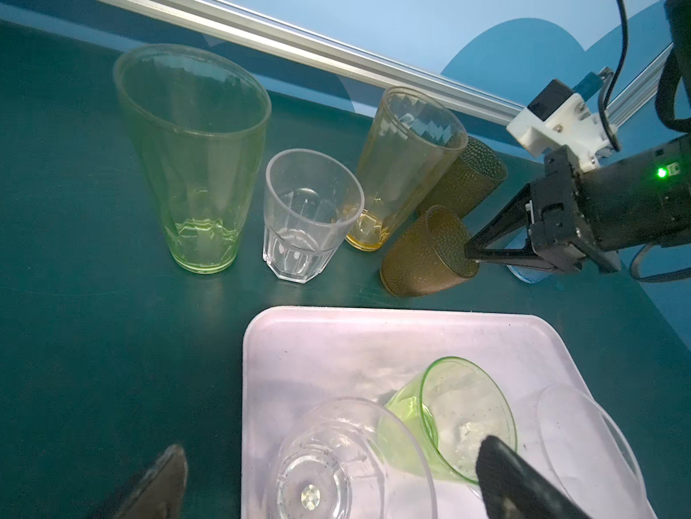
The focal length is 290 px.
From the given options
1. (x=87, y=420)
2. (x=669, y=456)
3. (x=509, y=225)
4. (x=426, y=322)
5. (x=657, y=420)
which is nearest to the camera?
(x=87, y=420)

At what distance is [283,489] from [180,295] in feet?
0.514

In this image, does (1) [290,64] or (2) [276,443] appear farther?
(1) [290,64]

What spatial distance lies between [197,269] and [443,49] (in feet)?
1.551

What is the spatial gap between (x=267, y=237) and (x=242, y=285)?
0.158ft

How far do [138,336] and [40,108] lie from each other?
0.821 feet

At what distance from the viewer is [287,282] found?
0.900ft

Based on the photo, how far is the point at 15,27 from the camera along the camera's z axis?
31.8cm

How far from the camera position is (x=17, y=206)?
0.719 feet

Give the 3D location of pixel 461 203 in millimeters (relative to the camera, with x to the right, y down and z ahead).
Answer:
(137, -61, 358)

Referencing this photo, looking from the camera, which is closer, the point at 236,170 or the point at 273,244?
the point at 236,170

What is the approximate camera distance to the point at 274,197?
20.7 centimetres

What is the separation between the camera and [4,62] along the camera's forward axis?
0.287 m

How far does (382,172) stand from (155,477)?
0.240 meters

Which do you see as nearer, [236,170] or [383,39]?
[236,170]

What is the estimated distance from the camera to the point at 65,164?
0.829ft

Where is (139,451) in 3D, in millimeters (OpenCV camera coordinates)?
(-131, 113, 171)

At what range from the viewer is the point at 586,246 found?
194mm

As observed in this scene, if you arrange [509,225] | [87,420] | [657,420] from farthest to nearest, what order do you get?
[657,420]
[509,225]
[87,420]

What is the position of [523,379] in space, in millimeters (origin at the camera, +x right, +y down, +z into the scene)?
(194, 124, 322)

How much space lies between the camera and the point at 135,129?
147mm

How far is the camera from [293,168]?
245 millimetres

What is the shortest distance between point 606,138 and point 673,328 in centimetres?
48.9
